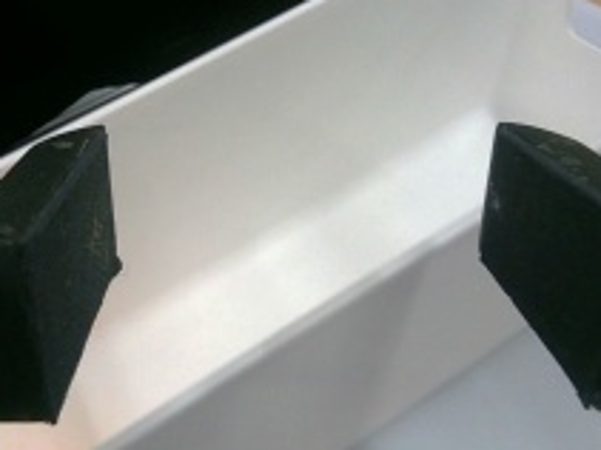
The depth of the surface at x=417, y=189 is 26.4 cm.
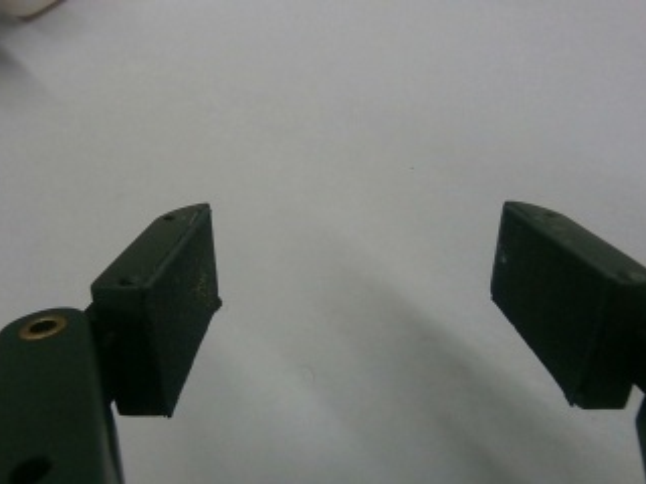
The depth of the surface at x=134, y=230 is 18.2 cm.
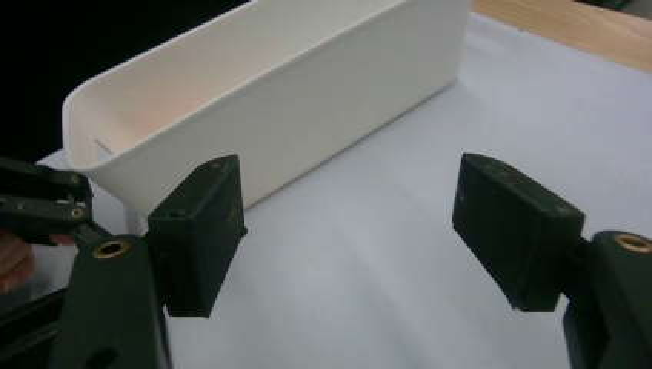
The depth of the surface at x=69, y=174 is 18.3 cm.
